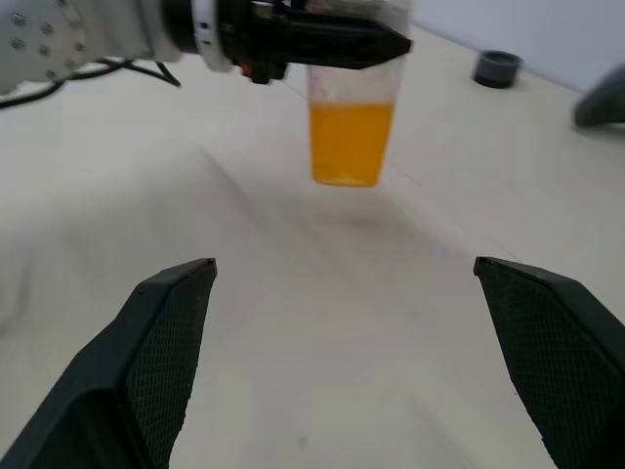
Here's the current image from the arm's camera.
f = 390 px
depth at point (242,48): 8.6 inches
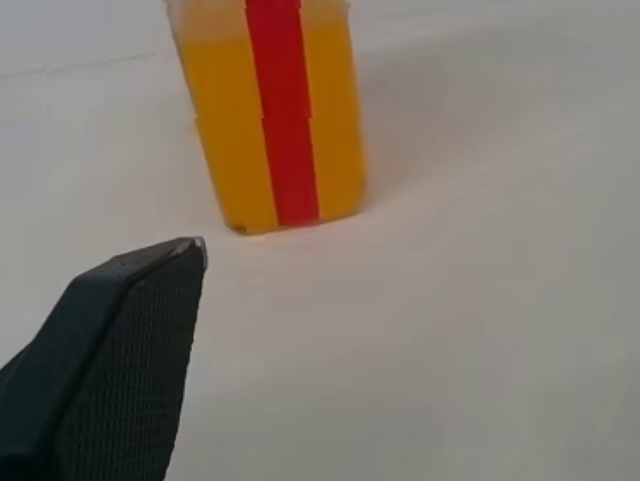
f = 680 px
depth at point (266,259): 7.1 inches
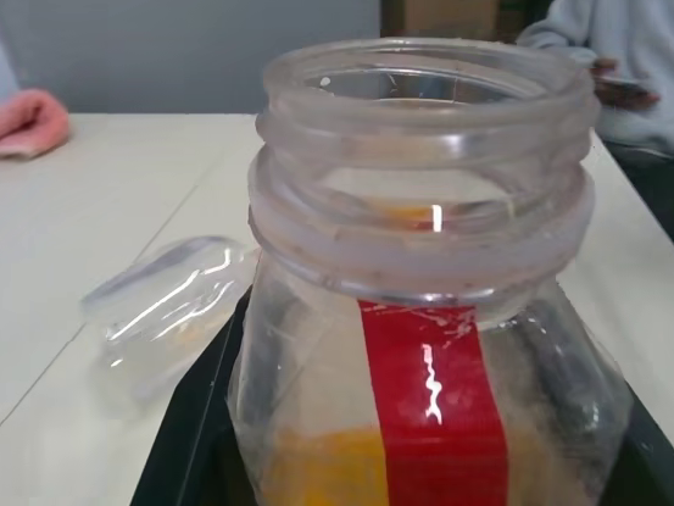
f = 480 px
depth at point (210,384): 2.7 inches
